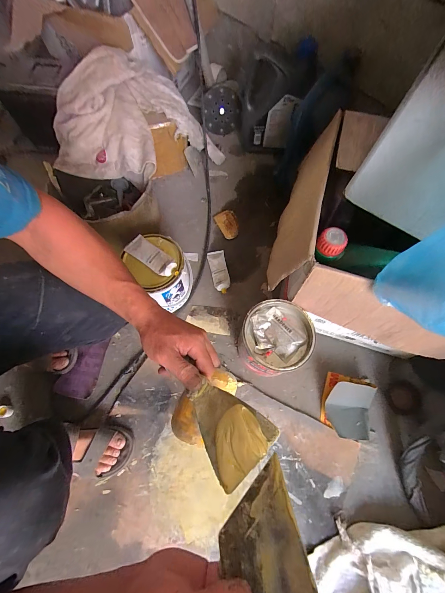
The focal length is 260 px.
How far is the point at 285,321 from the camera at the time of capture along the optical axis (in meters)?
0.565

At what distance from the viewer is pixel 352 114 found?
1.808ft

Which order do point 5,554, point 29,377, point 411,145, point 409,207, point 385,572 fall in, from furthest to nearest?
point 29,377 → point 385,572 → point 409,207 → point 411,145 → point 5,554

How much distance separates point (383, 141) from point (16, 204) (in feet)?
1.556

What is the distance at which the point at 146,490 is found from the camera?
558mm

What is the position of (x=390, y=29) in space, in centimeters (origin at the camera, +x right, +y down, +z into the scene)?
(42.4, -67.2, 64.4)

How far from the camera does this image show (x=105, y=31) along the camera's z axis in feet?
2.262

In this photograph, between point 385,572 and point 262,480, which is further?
point 385,572

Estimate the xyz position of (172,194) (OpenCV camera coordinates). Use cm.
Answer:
(-16.6, -34.4, 85.9)

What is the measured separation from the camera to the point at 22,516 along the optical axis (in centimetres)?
23.3

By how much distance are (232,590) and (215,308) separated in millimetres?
561

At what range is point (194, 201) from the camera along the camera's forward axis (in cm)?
84.4

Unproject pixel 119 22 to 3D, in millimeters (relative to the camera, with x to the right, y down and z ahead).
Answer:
(-271, -717, 668)

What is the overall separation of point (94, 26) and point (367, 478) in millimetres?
1327

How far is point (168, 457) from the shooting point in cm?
57.7

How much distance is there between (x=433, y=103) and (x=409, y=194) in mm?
123

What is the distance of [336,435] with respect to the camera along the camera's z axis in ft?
1.966

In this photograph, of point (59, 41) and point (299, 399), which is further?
point (59, 41)

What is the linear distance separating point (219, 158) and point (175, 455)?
0.901 m

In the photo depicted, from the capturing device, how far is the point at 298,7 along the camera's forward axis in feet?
2.648

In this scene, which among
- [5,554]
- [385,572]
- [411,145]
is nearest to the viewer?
[5,554]

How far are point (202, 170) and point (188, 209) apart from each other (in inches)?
6.49
